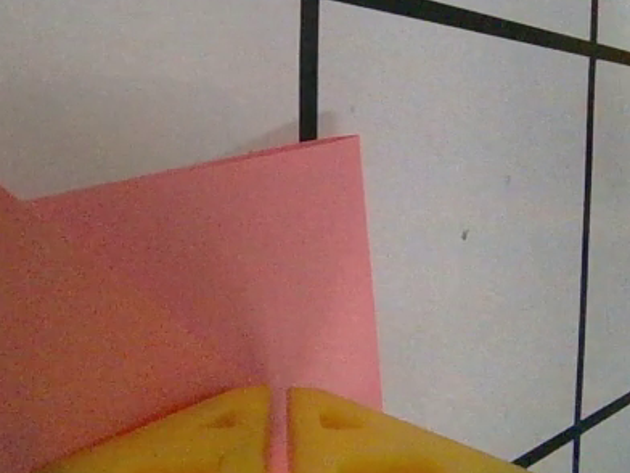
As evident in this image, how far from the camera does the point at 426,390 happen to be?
0.129 m

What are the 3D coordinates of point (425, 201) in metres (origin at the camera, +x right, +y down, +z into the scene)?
(0.021, -0.007, 0.123)

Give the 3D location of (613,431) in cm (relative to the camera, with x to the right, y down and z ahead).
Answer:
(8.7, 5.7, 19.7)

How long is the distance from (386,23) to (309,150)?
0.031m

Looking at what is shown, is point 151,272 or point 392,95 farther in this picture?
point 392,95

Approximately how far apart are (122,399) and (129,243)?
0.019 metres

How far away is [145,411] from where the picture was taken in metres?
0.079

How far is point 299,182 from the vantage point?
0.311ft

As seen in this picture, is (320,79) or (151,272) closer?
(151,272)

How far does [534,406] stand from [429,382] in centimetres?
4.5

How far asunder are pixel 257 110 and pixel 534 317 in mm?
95

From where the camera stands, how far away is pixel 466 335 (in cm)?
13.7

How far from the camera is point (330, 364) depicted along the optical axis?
10.2cm

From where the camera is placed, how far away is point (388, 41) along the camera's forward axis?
0.110m

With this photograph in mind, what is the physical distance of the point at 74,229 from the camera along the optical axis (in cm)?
7.2

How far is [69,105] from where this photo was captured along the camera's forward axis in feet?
0.239

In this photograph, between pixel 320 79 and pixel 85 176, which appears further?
pixel 320 79

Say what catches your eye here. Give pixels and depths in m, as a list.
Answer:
- paper (127,296): 0.077 m
